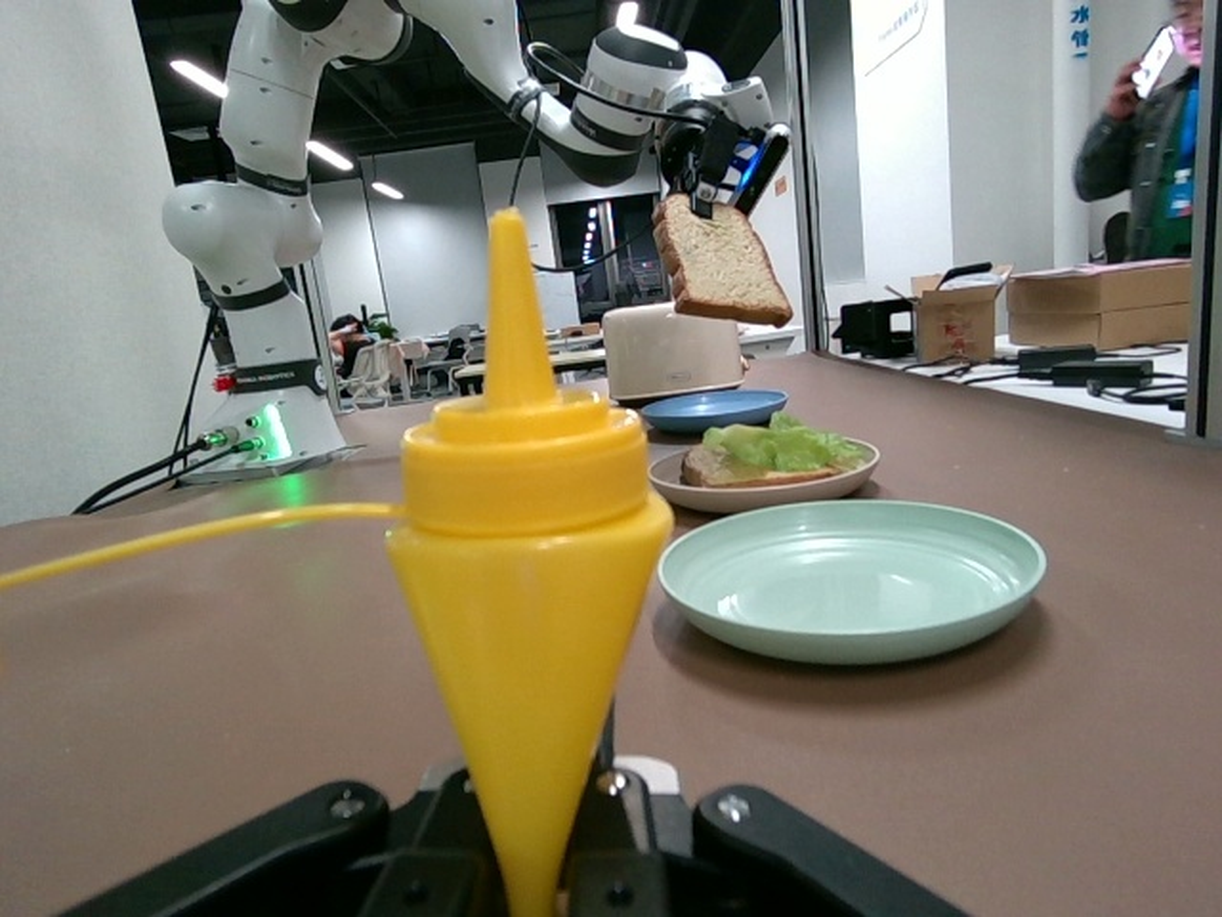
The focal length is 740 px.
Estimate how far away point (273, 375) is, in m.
1.053
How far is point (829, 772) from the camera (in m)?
0.264
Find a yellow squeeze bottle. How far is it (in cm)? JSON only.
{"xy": [524, 549], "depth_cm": 9.3}
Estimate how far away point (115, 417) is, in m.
1.266
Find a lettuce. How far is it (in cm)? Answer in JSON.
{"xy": [787, 444], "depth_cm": 62.8}
